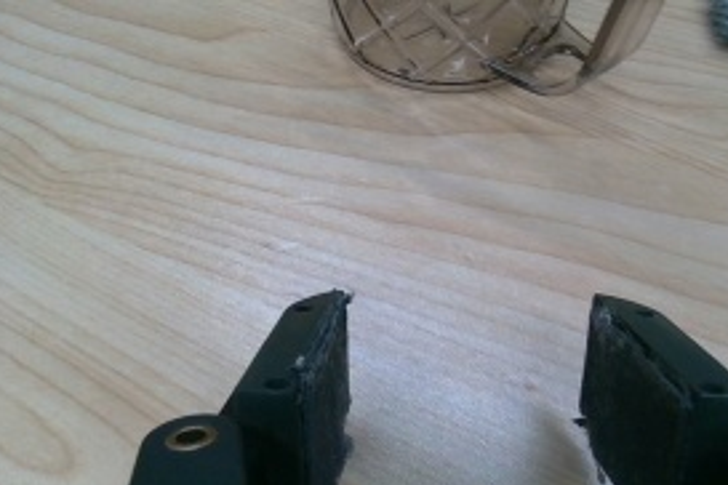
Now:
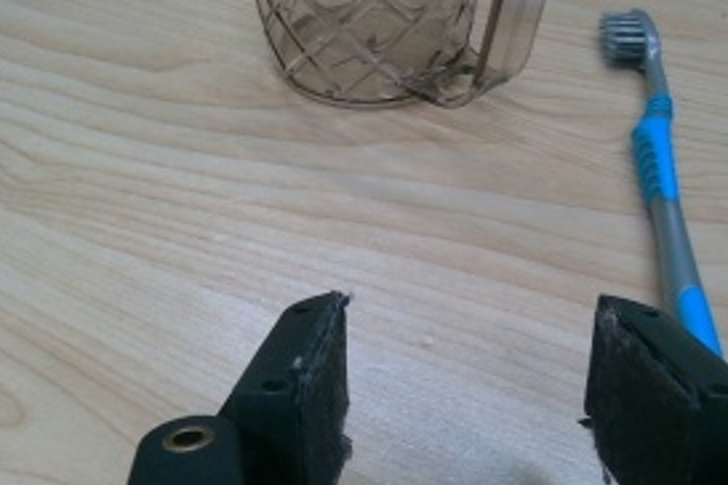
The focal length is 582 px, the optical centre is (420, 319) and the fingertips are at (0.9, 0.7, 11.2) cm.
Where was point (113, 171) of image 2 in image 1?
[161, 161]
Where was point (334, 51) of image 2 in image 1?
[413, 24]
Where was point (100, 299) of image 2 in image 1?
[151, 318]
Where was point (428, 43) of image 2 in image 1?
[523, 17]
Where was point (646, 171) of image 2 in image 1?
out of view
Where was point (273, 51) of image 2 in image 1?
[339, 20]
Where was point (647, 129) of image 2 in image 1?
out of view
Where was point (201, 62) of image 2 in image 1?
[255, 31]
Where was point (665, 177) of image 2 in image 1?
out of view
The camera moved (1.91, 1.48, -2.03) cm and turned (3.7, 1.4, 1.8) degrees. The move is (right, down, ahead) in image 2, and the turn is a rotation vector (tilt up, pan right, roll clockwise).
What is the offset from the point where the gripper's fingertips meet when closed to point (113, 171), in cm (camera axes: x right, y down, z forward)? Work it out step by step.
Match in image 1: (161, 161)
Lens distortion: small
Without the rotation = (161, 161) rotated by (-3.7, -1.4, -1.8) degrees = (144, 208)
Parallax in y = 208 − 171 = 37 px
Pixels from centre = 208 − 319 = -111 px
Depth = (focal length × move down − pixels from centre × move ahead) / parallax = (582 × 1.48 − (-111) × (-2.03)) / 37 = (861.36 − 225.33) / 37 = 636.03 / 37 = 17.2 cm
Right of the camera = (x − centre x) × depth / focal length = (113 − 420) × 17.2 / 582 = -9.1 cm
Down from the camera = (y − centre y) × depth / focal length = (171 − 319) × 17.2 / 582 = -4.4 cm
Offset = (right, down, depth) − fingertips = (-9.1, -4.4, 17.2) − (0.9, 0.7, 11.2) = (-10.0, -5.1, 6.0) cm
Between the fingers? no
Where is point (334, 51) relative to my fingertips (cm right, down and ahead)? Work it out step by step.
Match in image 1: (413, 24)
Lens distortion: small
Without the rotation = (413, 24) rotated by (-3.7, -1.4, -1.8) degrees = (391, 70)
Parallax in x = 391 − 334 = 57 px
Pixels from centre = 391 − 420 = -29 px
Depth = (focal length × move right − pixels from centre × move ahead) / parallax = (582 × 1.91 − (-29) × (-2.03)) / 57 = (1111.62 − 58.87) / 57 = 1052.75 / 57 = 18.5 cm
Right of the camera = (x − centre x) × depth / focal length = (334 − 420) × 18.5 / 582 = -2.7 cm
Down from the camera = (y − centre y) × depth / focal length = (51 − 319) × 18.5 / 582 = -8.5 cm
Offset = (right, down, depth) − fingertips = (-2.7, -8.5, 18.5) − (0.9, 0.7, 11.2) = (-3.6, -9.2, 7.3) cm
Between the fingers? no
